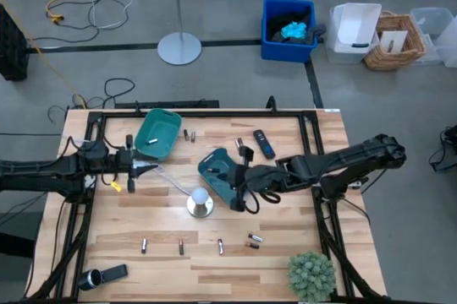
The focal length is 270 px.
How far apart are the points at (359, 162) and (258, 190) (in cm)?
24.9
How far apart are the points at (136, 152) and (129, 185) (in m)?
0.10
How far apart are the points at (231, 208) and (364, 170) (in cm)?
39.8
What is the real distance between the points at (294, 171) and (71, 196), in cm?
71.6
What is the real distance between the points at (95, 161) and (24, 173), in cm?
19.5
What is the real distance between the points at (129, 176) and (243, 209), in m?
0.36
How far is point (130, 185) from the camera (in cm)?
80.6
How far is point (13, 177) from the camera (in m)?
0.75
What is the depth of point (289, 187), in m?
0.63
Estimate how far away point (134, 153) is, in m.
0.86
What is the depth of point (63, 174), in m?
0.77
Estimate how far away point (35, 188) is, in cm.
83.8
